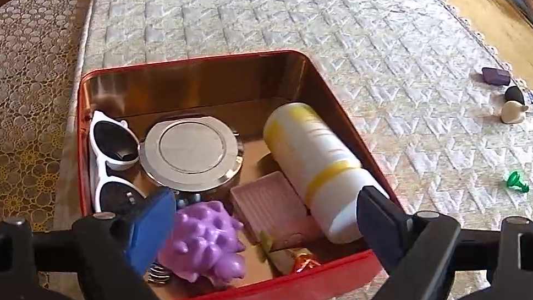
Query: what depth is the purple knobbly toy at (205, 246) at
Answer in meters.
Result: 0.211 m
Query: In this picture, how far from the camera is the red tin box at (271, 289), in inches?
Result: 7.5 in
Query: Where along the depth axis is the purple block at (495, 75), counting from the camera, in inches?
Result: 17.8 in
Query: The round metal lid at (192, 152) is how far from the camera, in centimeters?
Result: 28.2 cm
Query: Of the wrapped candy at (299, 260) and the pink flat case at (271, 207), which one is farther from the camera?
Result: the pink flat case
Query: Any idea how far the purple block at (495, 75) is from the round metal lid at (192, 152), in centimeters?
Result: 38.0 cm
